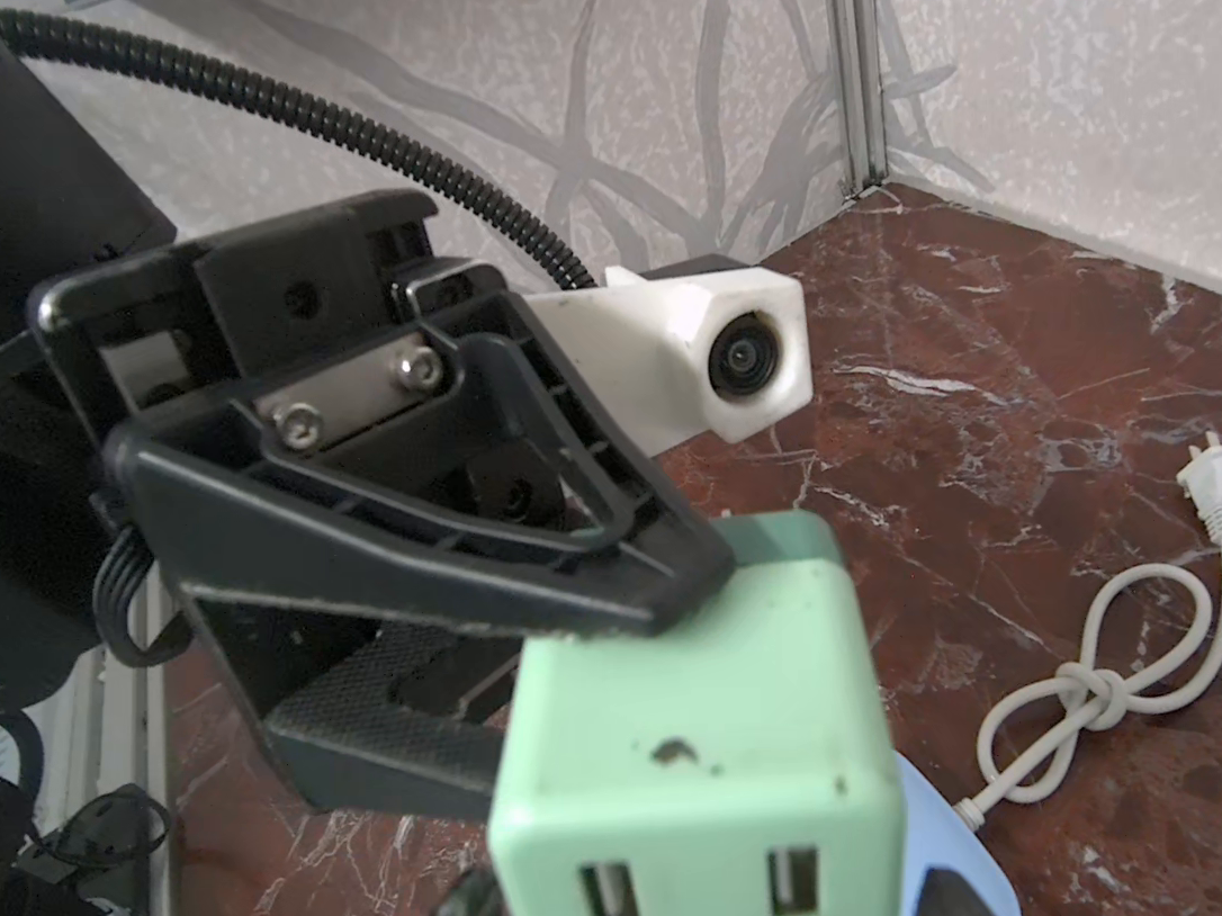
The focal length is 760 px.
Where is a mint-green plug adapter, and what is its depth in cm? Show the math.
Location: (699, 811)
Opposite edges: (501, 762), (886, 727)
Size in the image = √((886 - 501)² + (762 - 727)²) = 387 px
True size ≈ 3.8 cm
Depth = focal length × true size / size in the image = 760 × 3.8 / 387 = 7.5 cm
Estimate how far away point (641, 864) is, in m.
0.072
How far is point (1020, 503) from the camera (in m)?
0.434
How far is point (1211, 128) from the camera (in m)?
0.503
